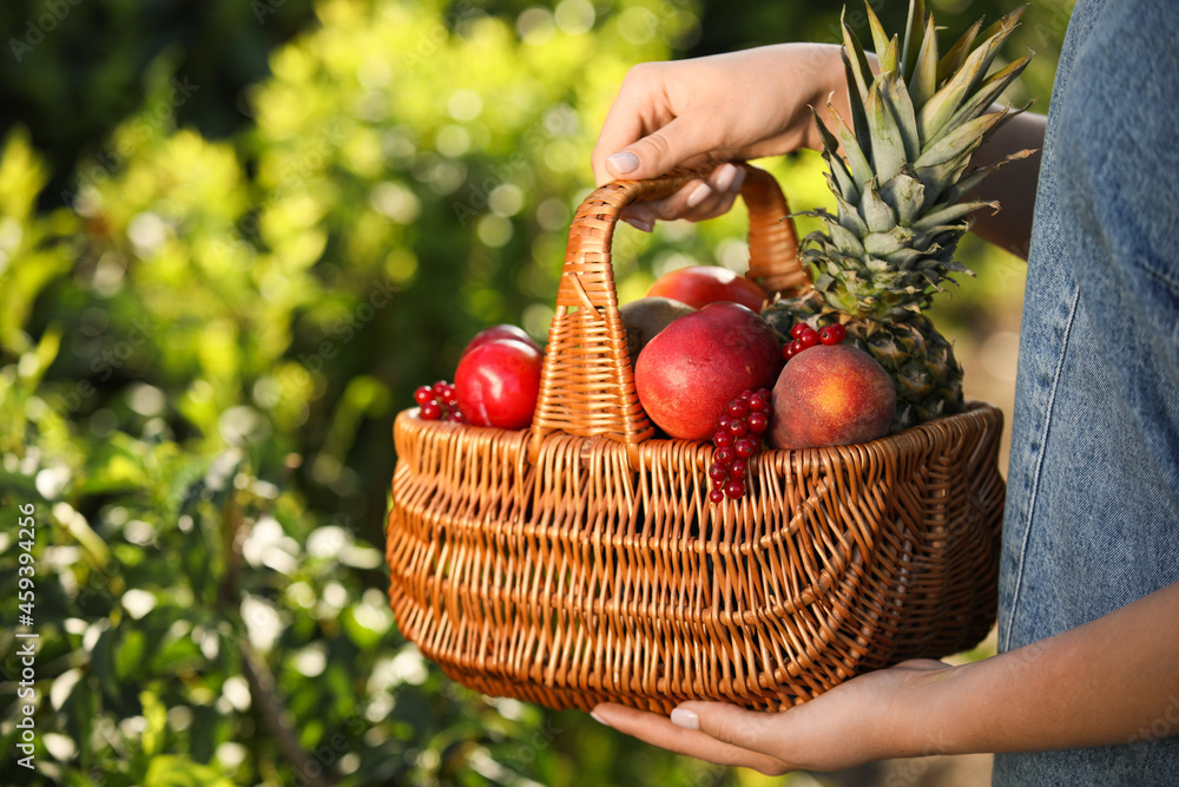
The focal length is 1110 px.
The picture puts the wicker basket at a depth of 0.607 m.
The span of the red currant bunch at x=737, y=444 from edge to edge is 0.026 m.
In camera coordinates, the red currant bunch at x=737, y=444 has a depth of 0.592 m.
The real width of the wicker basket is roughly 0.341 m.
